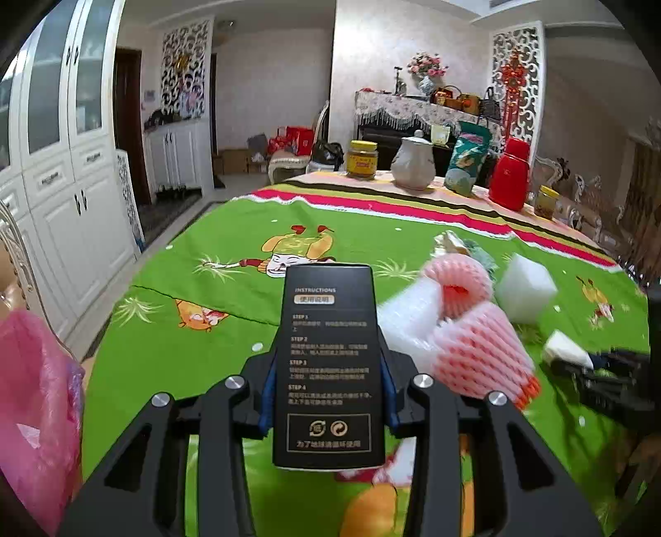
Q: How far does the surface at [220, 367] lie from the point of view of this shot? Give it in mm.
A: Depth: 187mm.
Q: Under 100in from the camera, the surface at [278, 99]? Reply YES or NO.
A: NO
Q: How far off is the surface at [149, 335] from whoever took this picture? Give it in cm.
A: 20.1cm from the camera.
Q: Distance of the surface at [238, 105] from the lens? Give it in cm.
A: About 313.9cm.
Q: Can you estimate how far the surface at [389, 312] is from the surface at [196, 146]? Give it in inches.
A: That's roughly 123.6in.
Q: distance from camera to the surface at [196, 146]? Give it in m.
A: I'd estimate 2.426m.
